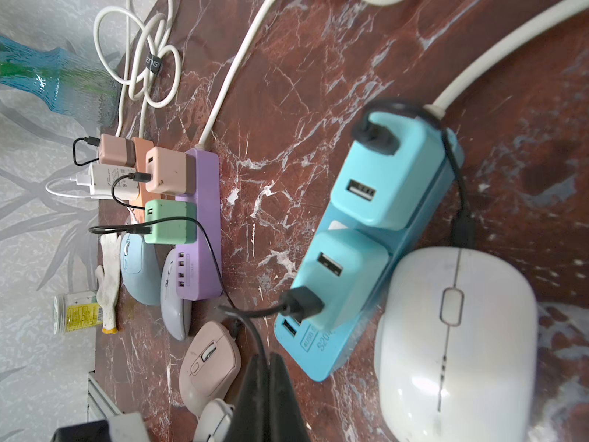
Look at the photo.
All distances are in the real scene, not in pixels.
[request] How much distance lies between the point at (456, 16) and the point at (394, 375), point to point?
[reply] Around 0.193 m.
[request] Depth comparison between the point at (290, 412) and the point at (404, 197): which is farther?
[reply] The point at (404, 197) is more distant.
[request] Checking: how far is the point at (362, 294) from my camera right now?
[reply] Estimated at 0.123 m.
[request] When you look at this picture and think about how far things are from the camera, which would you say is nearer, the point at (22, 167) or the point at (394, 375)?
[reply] The point at (394, 375) sits closer.
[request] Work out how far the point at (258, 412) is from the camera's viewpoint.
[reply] I'd estimate 0.066 m.
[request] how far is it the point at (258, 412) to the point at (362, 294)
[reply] ~0.072 m
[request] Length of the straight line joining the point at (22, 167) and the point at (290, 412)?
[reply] About 0.802 m, straight-line.
